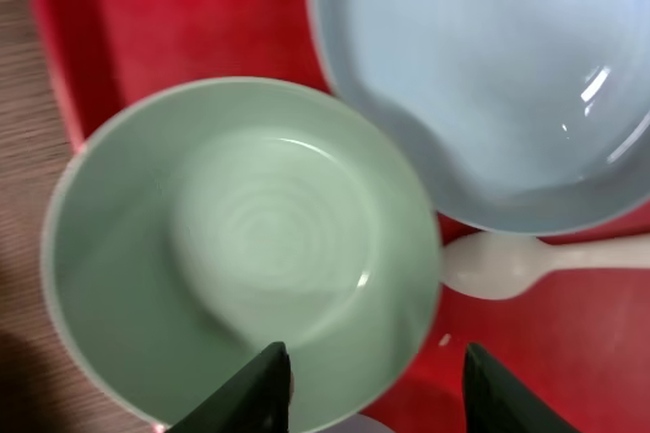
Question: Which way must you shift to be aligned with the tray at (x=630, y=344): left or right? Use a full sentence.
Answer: The side of the gripper that the tray at (x=630, y=344) is on is the right.

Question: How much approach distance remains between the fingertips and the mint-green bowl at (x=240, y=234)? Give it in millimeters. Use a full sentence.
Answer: For the fingertips to be even with the mint-green bowl at (x=240, y=234), the arm must advance 76 millimeters.

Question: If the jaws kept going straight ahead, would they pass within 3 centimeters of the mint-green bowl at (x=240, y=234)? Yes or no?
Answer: no

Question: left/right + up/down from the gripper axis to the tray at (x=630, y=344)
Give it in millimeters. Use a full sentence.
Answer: The sideways and vertical offset from the gripper's axis to the tray at (x=630, y=344) is 136 millimeters right and 80 millimeters down.

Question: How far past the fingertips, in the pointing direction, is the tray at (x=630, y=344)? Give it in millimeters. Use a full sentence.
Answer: For the fingertips to be even with the tray at (x=630, y=344), the arm must advance 92 millimeters.

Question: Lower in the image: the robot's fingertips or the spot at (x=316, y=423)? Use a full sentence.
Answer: The spot at (x=316, y=423) is lower in the image.

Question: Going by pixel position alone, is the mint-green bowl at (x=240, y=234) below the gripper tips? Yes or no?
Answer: No.

